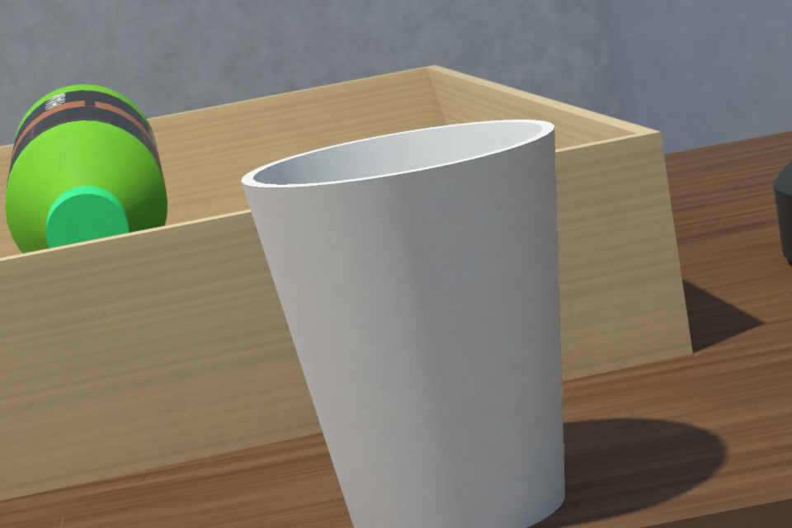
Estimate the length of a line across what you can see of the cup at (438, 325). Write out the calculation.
Physical size: about 6.9 cm
Edge pixels: (290, 330), (559, 322)
Size in the image = sqrt((559 - 290)^2 + (330 - 322)^2) = 269 px
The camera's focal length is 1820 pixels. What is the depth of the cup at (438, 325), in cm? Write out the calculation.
Distance = focal length * physical size / size in the image = 1820 * 6.9 / 269 = 46.7 cm
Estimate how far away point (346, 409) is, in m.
0.460
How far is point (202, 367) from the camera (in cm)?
57.7
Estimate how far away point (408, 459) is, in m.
0.456
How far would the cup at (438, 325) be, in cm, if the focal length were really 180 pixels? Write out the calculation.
Distance = focal length * physical size / size in the image = 180 * 6.9 / 269 = 4.6 cm
